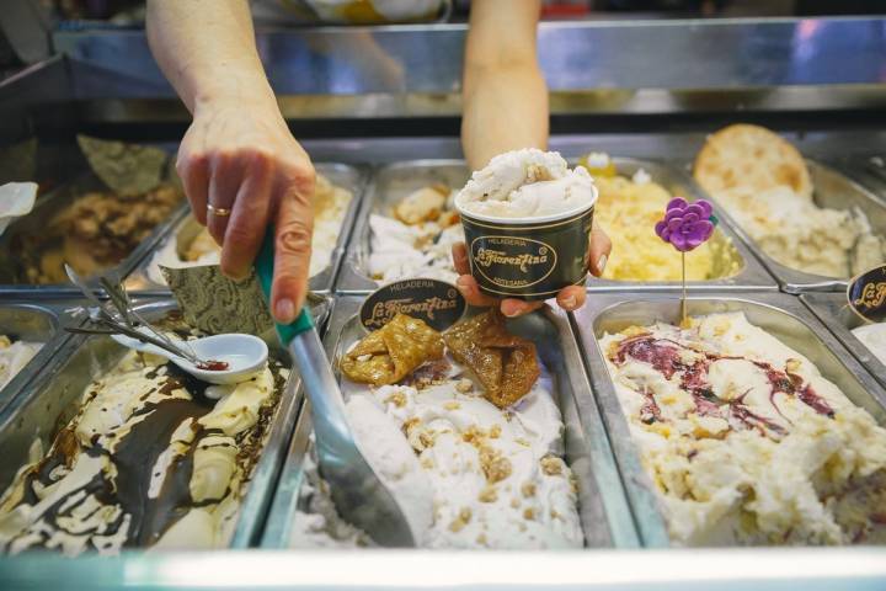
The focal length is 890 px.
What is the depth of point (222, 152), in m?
0.439
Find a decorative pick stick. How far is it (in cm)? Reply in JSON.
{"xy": [687, 230], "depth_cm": 58.1}
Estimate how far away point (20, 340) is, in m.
0.658
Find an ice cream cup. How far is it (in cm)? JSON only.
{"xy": [528, 251], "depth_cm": 51.5}
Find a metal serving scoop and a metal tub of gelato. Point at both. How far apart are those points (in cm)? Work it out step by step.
Metal serving scoop: at (335, 429), depth ≈ 46.9 cm
Metal tub of gelato: at (465, 456), depth ≈ 51.5 cm
Gap in the image plane ≈ 7.4 cm
Depth gap = 51.5 − 46.9 = 4.6 cm
Total distance = √(gap in the image plane² + depth gap²) = √(7.4² + 4.6²) = 8.7 cm
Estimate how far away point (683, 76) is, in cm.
79.9
